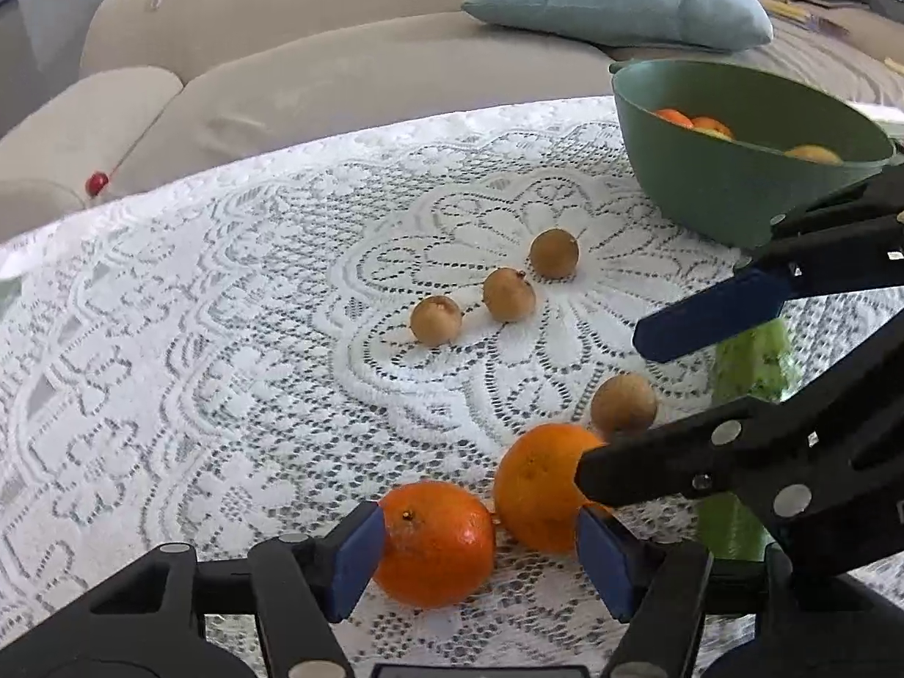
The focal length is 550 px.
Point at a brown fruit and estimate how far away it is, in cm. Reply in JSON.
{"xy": [552, 252], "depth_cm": 28.8}
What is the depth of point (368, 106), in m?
0.539
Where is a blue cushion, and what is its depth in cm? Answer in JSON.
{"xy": [601, 0], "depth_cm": 62.0}
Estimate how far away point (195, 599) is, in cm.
7.7
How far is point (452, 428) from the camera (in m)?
0.237
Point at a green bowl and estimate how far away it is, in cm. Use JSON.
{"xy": [719, 188], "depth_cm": 27.0}
